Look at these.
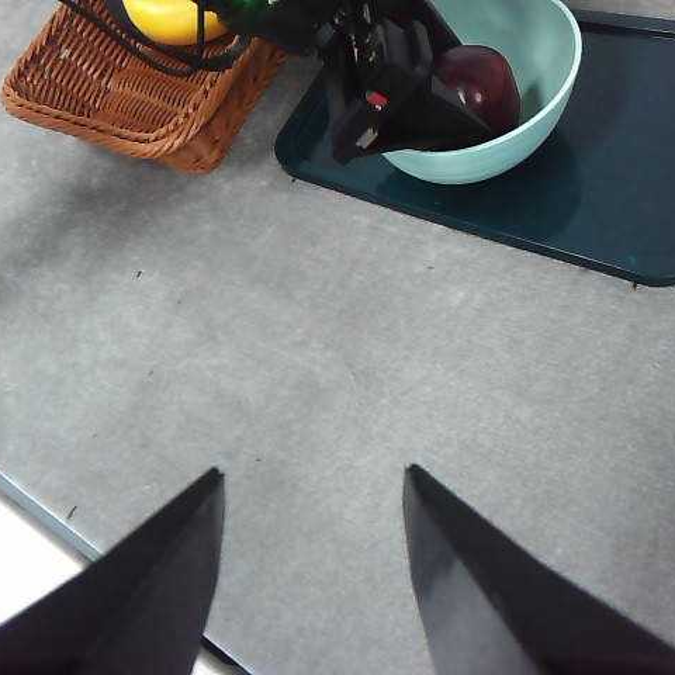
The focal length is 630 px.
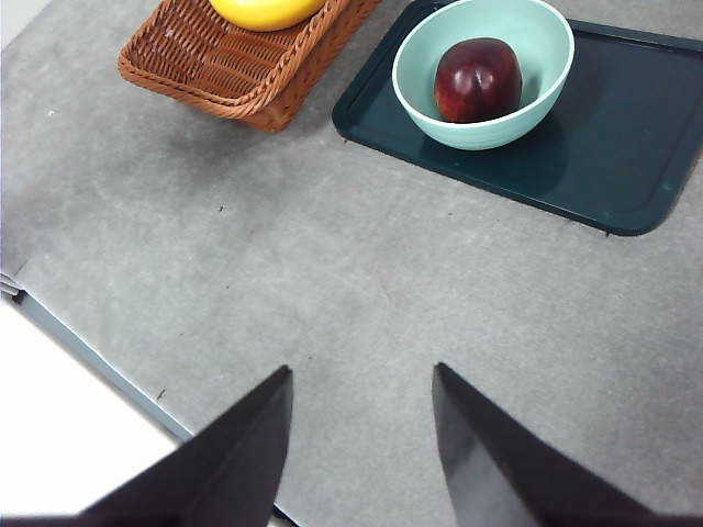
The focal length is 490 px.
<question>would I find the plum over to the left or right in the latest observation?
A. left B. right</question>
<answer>B.</answer>
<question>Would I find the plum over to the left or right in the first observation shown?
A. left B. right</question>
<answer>B.</answer>
